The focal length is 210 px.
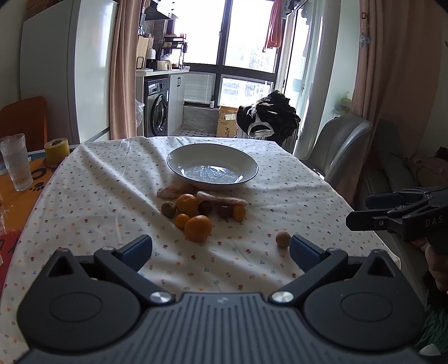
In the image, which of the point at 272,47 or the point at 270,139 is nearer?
the point at 270,139

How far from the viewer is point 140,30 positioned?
1.313 metres

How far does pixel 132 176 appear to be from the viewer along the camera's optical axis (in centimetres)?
44.0

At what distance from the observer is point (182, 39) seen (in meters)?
2.329

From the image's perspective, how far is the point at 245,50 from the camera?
2.422m

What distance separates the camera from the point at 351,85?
3.802ft

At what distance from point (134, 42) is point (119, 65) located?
20.6 centimetres

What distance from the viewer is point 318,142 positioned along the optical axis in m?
1.354

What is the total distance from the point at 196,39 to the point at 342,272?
322.3 centimetres

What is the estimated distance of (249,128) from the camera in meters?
1.402

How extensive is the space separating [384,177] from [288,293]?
1.584m

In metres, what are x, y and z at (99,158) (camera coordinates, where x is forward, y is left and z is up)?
(0.493, 0.331, 0.076)

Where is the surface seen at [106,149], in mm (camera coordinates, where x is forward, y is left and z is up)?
(552, 347, 114)

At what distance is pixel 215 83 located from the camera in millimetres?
2745

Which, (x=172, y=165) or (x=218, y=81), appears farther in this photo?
(x=218, y=81)

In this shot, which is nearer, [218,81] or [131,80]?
[131,80]

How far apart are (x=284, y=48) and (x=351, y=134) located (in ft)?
5.881
